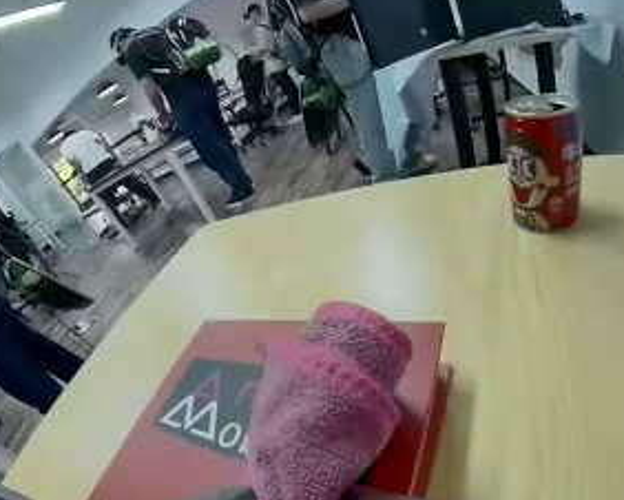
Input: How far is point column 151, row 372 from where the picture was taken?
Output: 276 mm
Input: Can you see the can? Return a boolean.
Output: true
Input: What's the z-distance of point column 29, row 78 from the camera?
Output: 4060 mm
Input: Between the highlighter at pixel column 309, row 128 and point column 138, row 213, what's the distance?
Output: No highlighter in view, so I can't say.
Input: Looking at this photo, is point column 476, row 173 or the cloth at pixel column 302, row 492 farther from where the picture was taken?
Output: point column 476, row 173
